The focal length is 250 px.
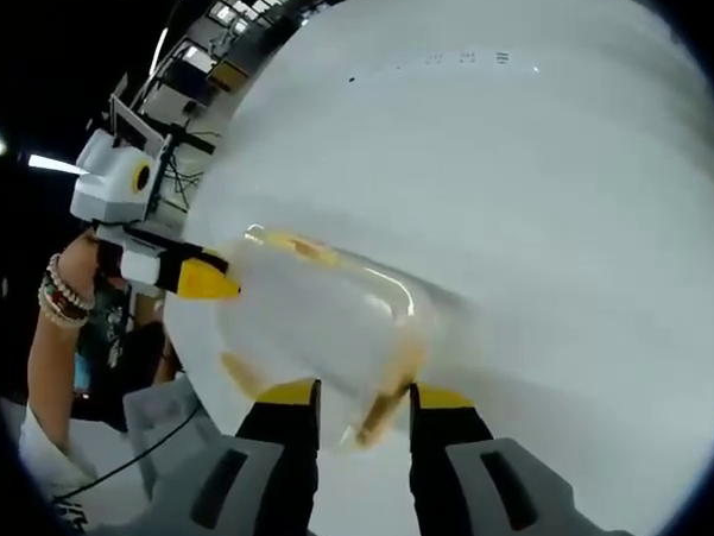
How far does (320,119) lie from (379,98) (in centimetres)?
9.4

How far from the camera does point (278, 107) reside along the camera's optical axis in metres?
0.40

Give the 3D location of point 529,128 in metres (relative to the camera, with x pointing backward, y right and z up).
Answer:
(-0.148, 0.141, 0.116)

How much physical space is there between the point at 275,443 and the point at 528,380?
0.15 metres

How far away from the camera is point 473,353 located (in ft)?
0.48

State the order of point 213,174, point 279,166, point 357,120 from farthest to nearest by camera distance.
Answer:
point 213,174, point 279,166, point 357,120

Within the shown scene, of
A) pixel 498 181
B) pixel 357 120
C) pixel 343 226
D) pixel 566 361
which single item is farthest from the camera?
pixel 357 120

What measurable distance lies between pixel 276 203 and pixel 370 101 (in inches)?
6.93

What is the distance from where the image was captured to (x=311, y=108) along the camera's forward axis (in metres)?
0.33

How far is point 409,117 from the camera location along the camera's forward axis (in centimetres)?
21.9

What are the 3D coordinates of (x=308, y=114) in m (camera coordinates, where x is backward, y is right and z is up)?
(-0.325, -0.074, 0.232)

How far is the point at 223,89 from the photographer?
3.44m

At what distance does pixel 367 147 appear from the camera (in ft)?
0.79

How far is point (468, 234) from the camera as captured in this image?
0.17 m

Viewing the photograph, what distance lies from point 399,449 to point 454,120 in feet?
0.93

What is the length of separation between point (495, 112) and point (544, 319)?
17.6 centimetres

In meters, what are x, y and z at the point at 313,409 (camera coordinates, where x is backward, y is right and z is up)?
(-0.081, -0.016, -0.052)

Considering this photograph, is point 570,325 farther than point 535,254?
No

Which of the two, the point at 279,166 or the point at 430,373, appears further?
the point at 279,166

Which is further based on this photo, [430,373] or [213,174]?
[213,174]

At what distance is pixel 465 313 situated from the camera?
0.518ft

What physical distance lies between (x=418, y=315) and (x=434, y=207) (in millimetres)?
84

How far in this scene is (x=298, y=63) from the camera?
0.43m
